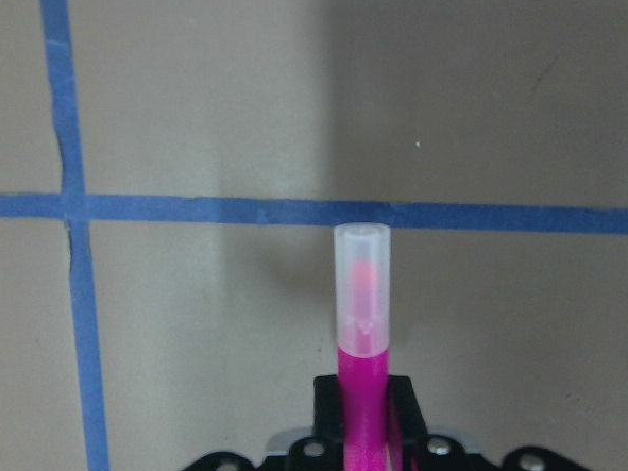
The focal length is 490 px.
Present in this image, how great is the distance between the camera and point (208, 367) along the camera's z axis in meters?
0.21

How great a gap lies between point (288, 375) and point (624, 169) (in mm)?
156

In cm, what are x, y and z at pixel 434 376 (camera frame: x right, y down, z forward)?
(5.0, 5.9, 20.6)

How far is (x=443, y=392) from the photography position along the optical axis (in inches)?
8.16

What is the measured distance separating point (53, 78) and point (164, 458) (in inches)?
6.55

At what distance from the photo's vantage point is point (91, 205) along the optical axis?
0.653 ft

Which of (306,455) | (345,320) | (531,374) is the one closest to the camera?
(306,455)

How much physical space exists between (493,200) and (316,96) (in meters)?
0.08

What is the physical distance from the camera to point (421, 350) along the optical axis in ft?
0.67

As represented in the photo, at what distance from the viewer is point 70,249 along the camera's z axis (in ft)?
0.67

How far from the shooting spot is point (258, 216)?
0.644ft

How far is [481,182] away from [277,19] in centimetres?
9.8

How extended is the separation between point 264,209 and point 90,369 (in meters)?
0.10

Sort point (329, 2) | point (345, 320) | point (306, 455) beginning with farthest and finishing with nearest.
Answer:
point (329, 2) > point (345, 320) > point (306, 455)

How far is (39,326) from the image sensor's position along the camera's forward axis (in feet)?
0.69

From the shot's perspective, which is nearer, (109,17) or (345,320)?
(345,320)

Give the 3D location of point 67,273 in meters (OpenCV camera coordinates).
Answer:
(-0.102, 0.016, 0.205)

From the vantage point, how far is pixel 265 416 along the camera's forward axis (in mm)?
215

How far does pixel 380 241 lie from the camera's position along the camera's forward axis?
142 millimetres

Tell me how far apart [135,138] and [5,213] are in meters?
0.06

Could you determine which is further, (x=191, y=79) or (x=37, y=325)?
(x=37, y=325)

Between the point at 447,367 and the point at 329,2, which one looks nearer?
the point at 329,2

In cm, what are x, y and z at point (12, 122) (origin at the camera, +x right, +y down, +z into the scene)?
(-11.8, -4.4, 19.4)
